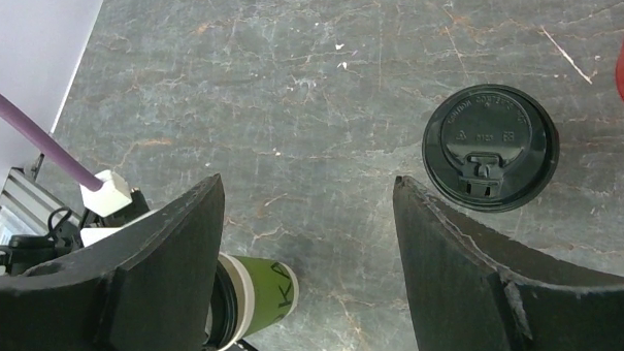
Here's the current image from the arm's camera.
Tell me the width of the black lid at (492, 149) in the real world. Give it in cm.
8.7

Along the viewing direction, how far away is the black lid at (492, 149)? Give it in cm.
30.0

